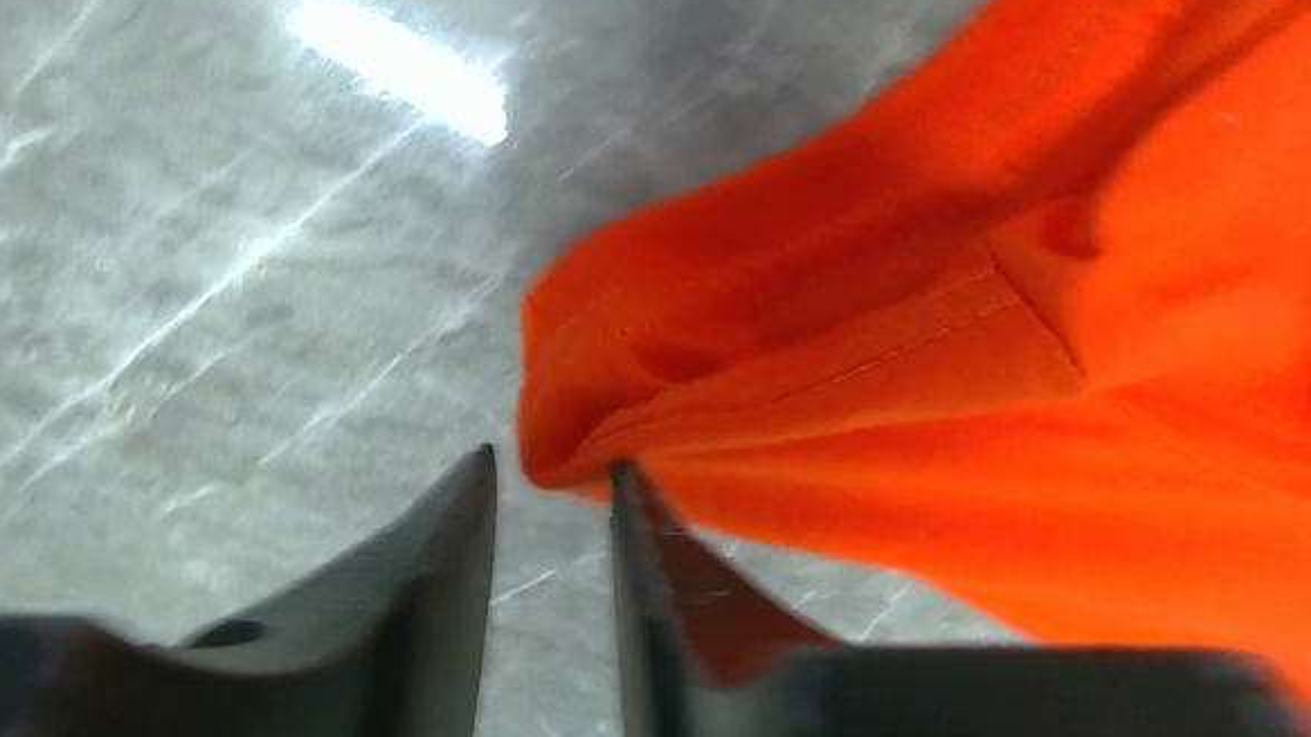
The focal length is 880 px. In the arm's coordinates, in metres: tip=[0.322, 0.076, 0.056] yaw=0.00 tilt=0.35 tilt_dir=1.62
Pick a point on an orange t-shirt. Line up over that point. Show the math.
Orange t-shirt: at (979, 342)
Going straight down, the gripper lands at: (562, 390)
Offset right in the picture ≈ 0.079 m
Offset up in the picture ≈ 0.013 m
Picture right, in the arm's axes = (cos(yaw), sin(yaw)) = (cos(0.00), sin(0.00)) = (1.000, 0.000)
Picture up, in the arm's axes = (-sin(yaw), cos(yaw)) = (0.000, 1.000)
Move = offset right * picture right + offset up * picture up = 0.079 * (1.000, 0.000) + 0.013 * (0.000, 1.000) = (0.079, 0.013) m
Target = tip + move = (0.322, 0.076) + (0.079, 0.013) = (0.401, 0.089) m
Distance to move = sqrt(0.079^2 + 0.013^2) = 0.080 m
Lined up before moving (within 0.02 m)? 0.080 >= 0.02, so no
